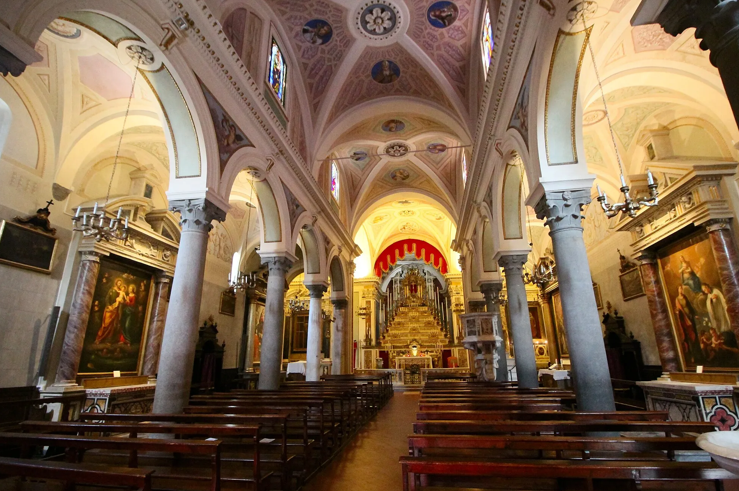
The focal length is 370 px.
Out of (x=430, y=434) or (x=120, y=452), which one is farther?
(x=120, y=452)

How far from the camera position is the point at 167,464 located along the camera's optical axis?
3927 millimetres

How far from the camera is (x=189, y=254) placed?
6374 mm

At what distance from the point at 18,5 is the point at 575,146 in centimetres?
711

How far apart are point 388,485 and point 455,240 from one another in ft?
45.8

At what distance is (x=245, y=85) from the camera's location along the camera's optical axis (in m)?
7.49

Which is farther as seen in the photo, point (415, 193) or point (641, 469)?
point (415, 193)

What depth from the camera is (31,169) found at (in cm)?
791

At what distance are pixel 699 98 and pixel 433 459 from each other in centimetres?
1019

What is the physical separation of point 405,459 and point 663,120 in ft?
36.3

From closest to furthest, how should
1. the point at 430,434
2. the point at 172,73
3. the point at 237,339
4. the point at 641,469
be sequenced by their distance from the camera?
1. the point at 641,469
2. the point at 430,434
3. the point at 172,73
4. the point at 237,339

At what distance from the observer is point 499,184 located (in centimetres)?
915

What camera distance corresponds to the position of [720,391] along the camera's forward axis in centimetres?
674

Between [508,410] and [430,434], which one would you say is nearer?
[430,434]

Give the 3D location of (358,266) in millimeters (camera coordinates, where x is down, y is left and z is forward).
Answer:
(1418, 754, 24669)

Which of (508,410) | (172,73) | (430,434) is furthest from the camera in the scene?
(172,73)

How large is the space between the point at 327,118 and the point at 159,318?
806cm

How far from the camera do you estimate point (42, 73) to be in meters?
7.84

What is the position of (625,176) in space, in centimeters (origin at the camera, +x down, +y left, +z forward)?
(-190, -701, 1010)

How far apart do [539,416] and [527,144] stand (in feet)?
15.4

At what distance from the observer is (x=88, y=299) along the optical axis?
8728 mm

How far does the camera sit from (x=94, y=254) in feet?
29.3

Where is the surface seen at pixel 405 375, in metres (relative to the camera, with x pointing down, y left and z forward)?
(7.74, -2.11, 21.86)
